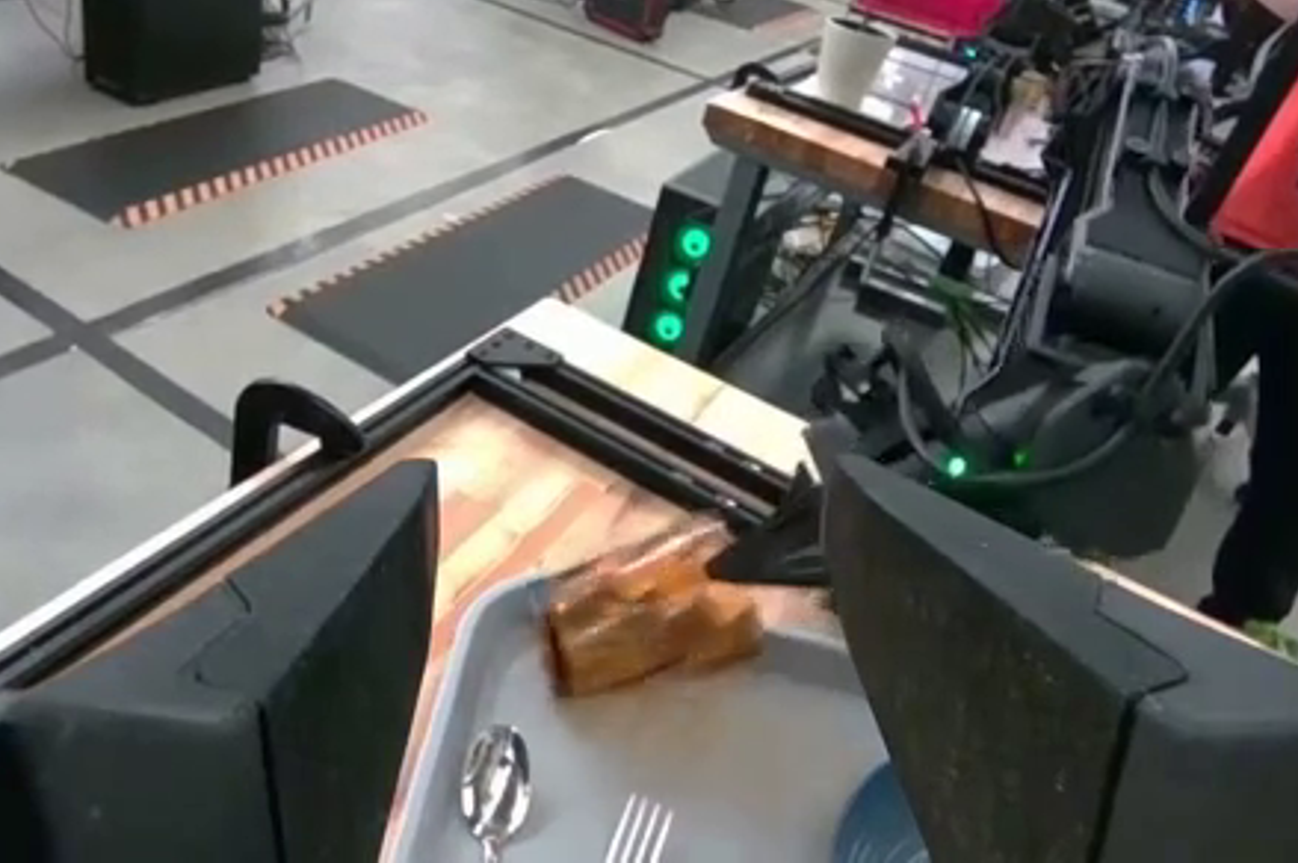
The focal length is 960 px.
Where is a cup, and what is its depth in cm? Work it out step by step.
Position in the image: (855, 48)
Edges: (825, 99), (865, 24)
Apparent size = sqrt((865 - 825)^2 + (99 - 24)^2) = 85 px
Physical size ≈ 15.7 cm
Distance from the camera = focal length * physical size / apparent size = 960 * 15.7 / 85 = 177.3 cm
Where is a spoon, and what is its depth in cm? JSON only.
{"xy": [495, 784], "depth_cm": 48.6}
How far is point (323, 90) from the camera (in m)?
3.893
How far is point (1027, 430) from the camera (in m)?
0.401
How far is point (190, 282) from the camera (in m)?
2.487
